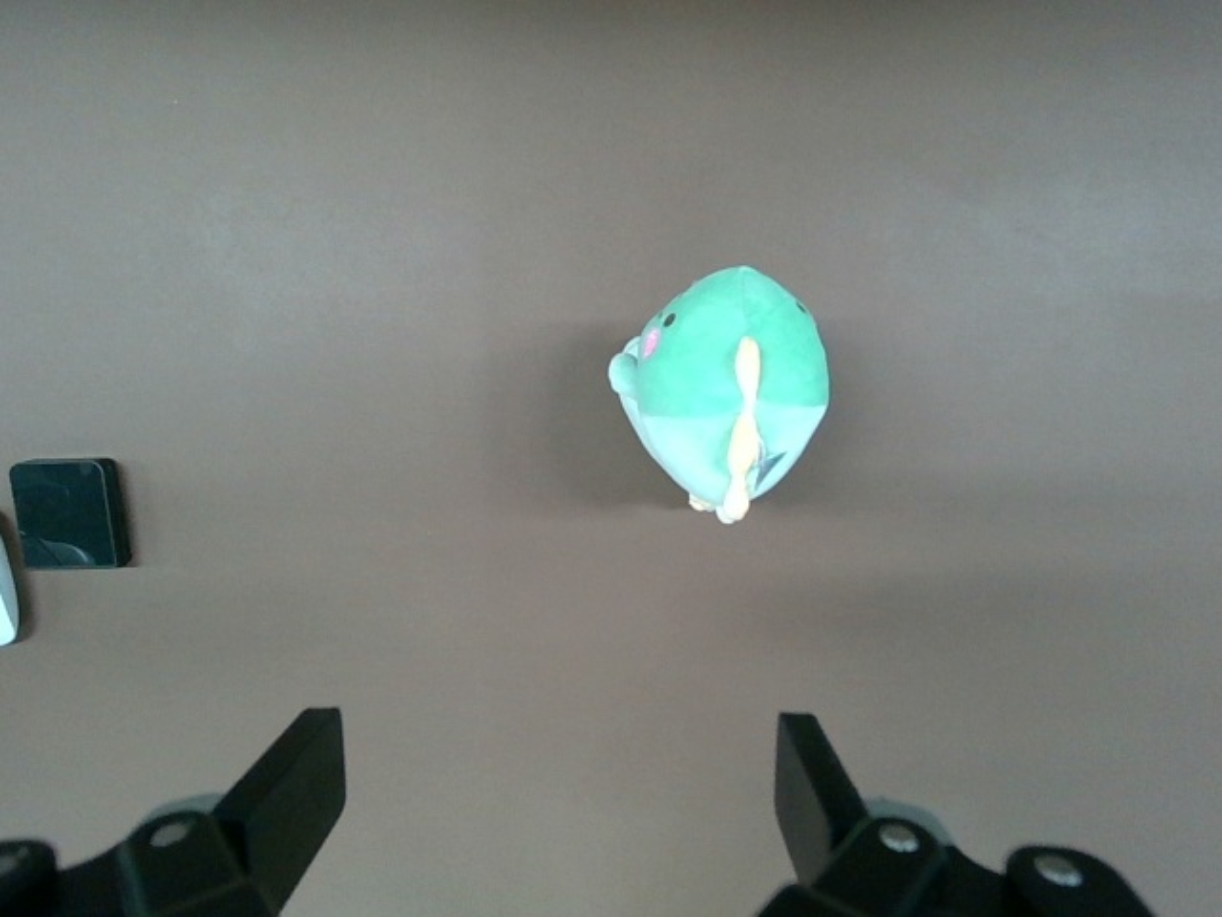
In the real world, how wide is the plush? 11.2cm
Tell me the distance from the camera to the plush. 36.3cm
